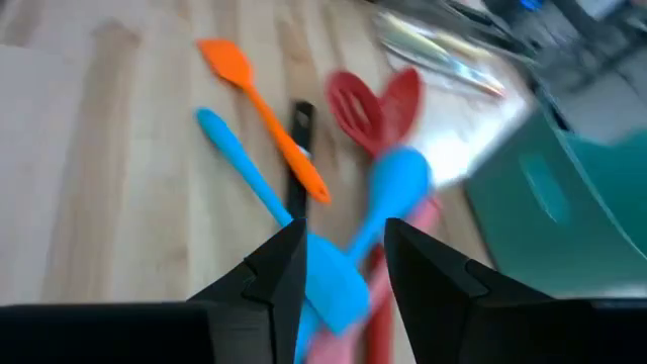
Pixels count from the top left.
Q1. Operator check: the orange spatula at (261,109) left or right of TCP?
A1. That's left.

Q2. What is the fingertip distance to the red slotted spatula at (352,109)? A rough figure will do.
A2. I'd put it at 23 centimeters.

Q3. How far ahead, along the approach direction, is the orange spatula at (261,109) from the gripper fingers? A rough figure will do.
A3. That'd be 21 centimeters.

